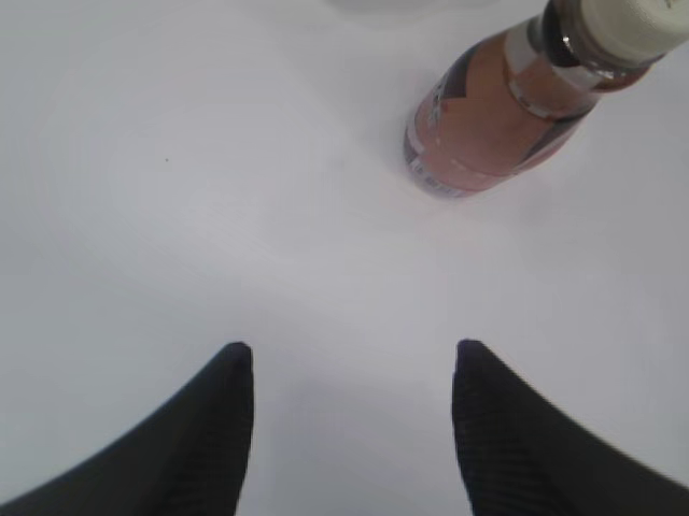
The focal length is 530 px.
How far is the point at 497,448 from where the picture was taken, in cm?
Close to 9.1 cm.
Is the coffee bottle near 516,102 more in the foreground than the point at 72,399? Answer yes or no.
yes
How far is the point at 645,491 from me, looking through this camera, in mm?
About 65 mm.
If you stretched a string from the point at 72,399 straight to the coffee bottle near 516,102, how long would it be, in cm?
About 23.1 cm.
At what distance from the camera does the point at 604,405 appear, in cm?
Somewhere near 28.8 cm.
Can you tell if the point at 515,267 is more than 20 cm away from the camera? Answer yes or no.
yes
